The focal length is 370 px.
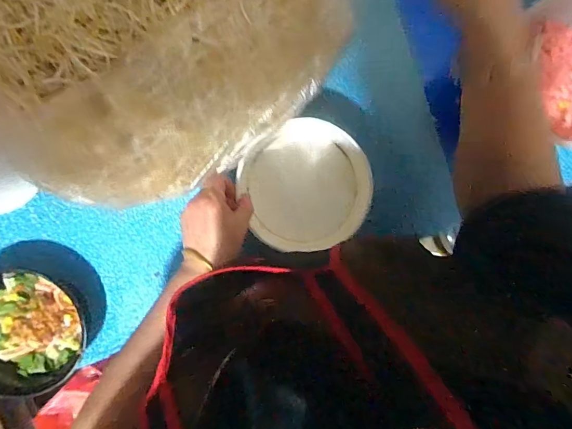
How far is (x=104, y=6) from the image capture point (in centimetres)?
36.3

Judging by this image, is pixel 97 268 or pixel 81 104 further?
pixel 97 268

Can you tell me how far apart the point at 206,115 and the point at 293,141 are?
0.130 m

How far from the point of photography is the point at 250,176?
0.477 m

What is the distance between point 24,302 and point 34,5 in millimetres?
359

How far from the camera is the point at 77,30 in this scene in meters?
0.368

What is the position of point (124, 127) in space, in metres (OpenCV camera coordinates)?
(-0.157, -0.085, 0.379)

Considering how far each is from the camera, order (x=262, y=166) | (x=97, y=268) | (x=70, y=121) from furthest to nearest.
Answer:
(x=97, y=268)
(x=262, y=166)
(x=70, y=121)

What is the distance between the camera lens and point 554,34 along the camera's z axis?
40.6 cm

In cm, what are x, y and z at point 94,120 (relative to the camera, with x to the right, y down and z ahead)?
(-18.3, -9.0, 37.3)

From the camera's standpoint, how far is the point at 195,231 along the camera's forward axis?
1.259ft

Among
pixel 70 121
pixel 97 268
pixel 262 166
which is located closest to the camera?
pixel 70 121

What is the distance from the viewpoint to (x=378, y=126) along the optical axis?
1.638 feet

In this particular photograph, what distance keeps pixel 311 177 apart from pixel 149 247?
0.789ft

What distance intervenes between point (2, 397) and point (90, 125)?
394 millimetres

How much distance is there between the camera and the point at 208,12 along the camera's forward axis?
1.149 ft

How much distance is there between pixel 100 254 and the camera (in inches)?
20.70

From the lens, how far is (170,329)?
0.276 meters

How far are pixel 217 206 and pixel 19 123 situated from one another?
182 mm

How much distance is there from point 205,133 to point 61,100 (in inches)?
5.34

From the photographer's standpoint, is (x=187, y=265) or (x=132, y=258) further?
(x=132, y=258)

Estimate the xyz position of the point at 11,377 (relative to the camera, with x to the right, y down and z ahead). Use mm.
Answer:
(-359, 215, 519)

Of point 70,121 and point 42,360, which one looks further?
point 42,360
